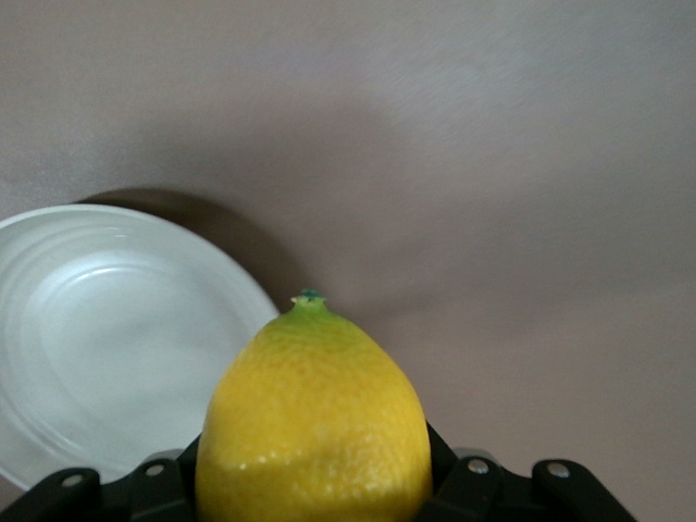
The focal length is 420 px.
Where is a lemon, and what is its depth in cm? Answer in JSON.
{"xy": [315, 432], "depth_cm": 9.4}
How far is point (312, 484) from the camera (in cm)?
8.9
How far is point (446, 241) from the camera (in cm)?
21.5
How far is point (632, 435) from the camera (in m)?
0.25
